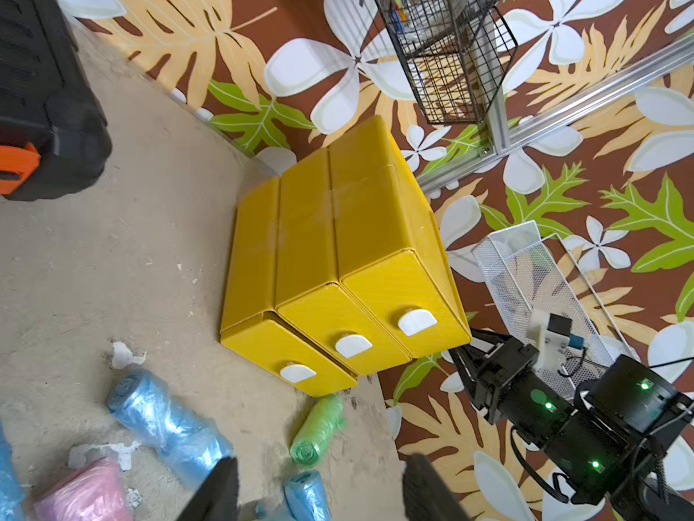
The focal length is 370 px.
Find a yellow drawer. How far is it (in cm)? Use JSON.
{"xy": [317, 307], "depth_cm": 36.1}
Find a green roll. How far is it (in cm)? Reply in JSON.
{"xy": [325, 420], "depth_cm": 46.2}
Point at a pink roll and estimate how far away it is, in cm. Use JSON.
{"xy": [81, 510], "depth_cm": 21.4}
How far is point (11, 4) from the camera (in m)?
0.237
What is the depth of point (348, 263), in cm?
34.1
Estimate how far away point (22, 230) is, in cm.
26.9
